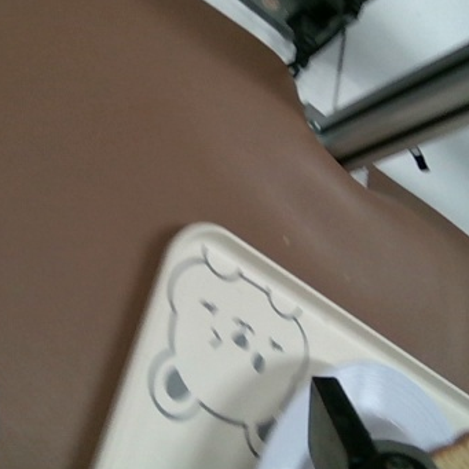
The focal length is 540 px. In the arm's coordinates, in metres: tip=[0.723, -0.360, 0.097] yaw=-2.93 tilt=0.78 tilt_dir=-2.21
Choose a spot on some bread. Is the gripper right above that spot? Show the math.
Bread: pixel (468, 458)
Where the gripper would land: (31, 413)
Error right in the image ≈ 0.225 m
Error up in the image ≈ -0.027 m
Image right, in the arm's axes = (cos(yaw), sin(yaw)) = (cos(-2.93), sin(-2.93)) = (-0.978, -0.210)
Image up, in the arm's axes = (-sin(yaw), cos(yaw)) = (0.210, -0.978)
Move = error right × image right + error up × image up = 0.225 × (-0.978, -0.210) + (-0.027) × (0.210, -0.978) = (-0.226, -0.021) m
New position = tip + move = (0.723, -0.360) + (-0.226, -0.021) = (0.497, -0.381) m
Distance to move = √((-0.226)² + (-0.021)²) = 0.227 m
Lined up (within 0.02 m)? 0.227 ≥ 0.02, so no
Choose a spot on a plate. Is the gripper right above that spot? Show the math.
Plate: pixel (395, 410)
Where the gripper would land: (31, 413)
Error right in the image ≈ 0.233 m
Error up in the image ≈ 0.000 m
Image right, in the arm's axes = (cos(yaw), sin(yaw)) = (cos(-2.93), sin(-2.93)) = (-0.978, -0.210)
Image up, in the arm's axes = (-sin(yaw), cos(yaw)) = (0.210, -0.978)
Move = error right × image right + error up × image up = 0.233 × (-0.978, -0.210) + 0.000 × (0.210, -0.978) = (-0.228, -0.049) m
New position = tip + move = (0.723, -0.360) + (-0.228, -0.049) = (0.495, -0.409) m
Distance to move = √((-0.228)² + (-0.049)²) = 0.233 m
Lined up (within 0.02 m)? 0.233 ≥ 0.02, so no
